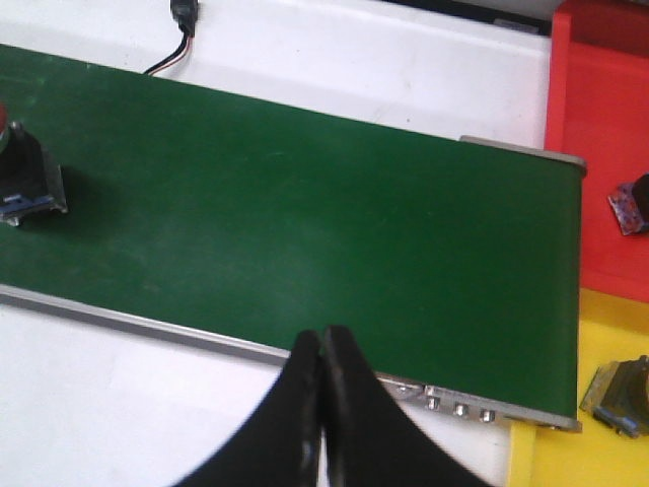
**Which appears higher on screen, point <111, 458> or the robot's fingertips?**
The robot's fingertips are higher in the image.

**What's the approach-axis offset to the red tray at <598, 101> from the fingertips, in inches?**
Something like 12.6 inches.

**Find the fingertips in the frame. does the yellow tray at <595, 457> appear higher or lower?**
In the frame, the yellow tray at <595, 457> appears lower than the fingertips.

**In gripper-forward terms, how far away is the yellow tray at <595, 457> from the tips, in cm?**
14.1 centimetres in the pointing direction.

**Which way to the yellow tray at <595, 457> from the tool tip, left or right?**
The answer is right.

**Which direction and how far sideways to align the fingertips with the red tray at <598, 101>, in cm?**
About 21.8 centimetres right, I think.

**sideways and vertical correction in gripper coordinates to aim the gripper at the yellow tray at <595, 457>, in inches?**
It's 6.4 inches right and 6.4 inches down.

